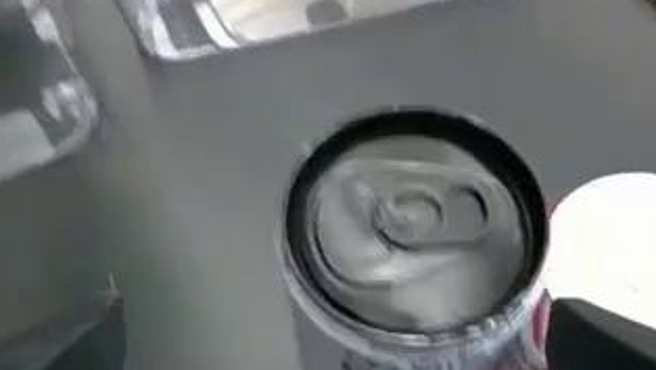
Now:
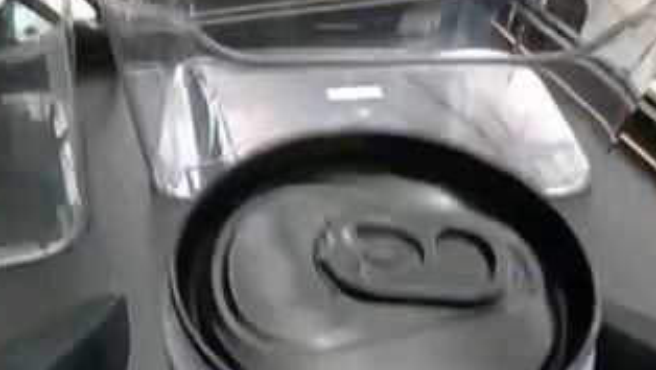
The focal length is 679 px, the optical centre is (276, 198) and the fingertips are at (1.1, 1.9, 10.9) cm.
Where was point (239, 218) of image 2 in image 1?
[316, 194]
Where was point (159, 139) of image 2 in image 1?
out of view
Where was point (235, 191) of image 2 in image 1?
[310, 173]
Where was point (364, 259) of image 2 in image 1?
[405, 223]
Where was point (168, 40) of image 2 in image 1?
out of view
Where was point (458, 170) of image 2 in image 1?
[453, 128]
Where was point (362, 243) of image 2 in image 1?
[401, 210]
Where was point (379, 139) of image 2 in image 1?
[398, 114]
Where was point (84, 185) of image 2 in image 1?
[81, 64]
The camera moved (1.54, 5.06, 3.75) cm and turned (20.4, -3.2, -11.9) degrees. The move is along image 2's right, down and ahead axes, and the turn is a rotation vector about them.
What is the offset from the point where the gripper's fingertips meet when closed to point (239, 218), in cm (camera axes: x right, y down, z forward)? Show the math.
Match in image 1: (316, 194)
Lens distortion: small
Without the rotation = (316, 194) rotated by (-20.4, 3.2, 11.9) degrees = (332, 458)
Shift in y = 458 - 218 = 240 px
Pixels from centre = 458 - 198 = 260 px
Depth = (focal length * move down - pixels from centre * move ahead) / shift = (679 * 5.06 - 260 * 3.75) / 240 = (3435.74 - 975) / 240 = 2460.74 / 240 = 10.3 cm
Right of the camera = (x - centre x) * depth / focal length = (239 - 276) * 10.3 / 679 = -0.6 cm
Down from the camera = (y - centre y) * depth / focal length = (218 - 198) * 10.3 / 679 = 0.3 cm
Offset = (right, down, depth) - fingertips = (-0.6, 0.3, 10.3) - (1.1, 1.9, 10.9) = (-1.7, -1.6, -0.6) cm
Is that point where the fingertips would close? maybe
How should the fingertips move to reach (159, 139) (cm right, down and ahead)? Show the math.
Match in image 1: out of view, so can't triangulate
Depth ≈ 35.4 cm
Right of the camera = (x - centre x) * depth / focal length = (159 - 276) * 35.4 / 679 = -6.1 cm
Down from the camera = (y - centre y) * depth / focal length = (139 - 198) * 35.4 / 679 = -3.1 cm
Offset = (right, down, depth) - fingertips = (-6.1, -3.1, 35.4) - (1.1, 1.9, 10.9) = (-7.2, -5.0, 24.5) cm
Is that point where the fingertips would close? no
